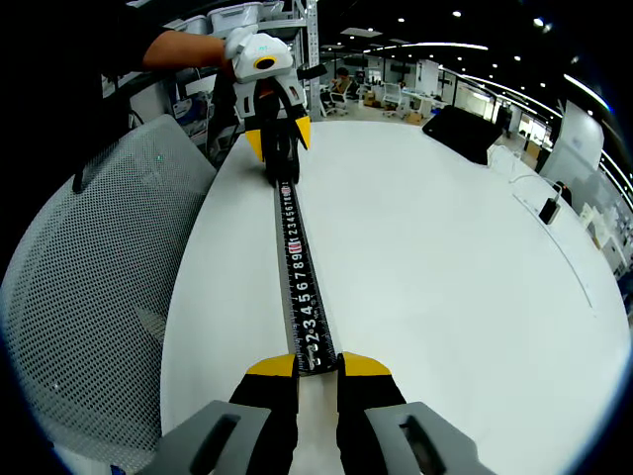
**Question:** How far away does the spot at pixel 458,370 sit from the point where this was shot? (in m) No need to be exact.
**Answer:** 0.11 meters.

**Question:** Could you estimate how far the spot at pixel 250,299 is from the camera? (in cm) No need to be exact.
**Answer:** 16 centimeters from the camera.

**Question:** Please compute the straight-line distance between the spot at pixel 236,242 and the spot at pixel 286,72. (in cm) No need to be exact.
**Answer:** That's roughly 25 centimeters.

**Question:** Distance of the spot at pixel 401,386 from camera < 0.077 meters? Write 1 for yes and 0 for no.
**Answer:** 0

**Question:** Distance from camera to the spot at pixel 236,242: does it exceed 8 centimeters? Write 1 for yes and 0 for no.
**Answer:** 1

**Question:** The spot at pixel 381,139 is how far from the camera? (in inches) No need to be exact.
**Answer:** 17 inches or so.

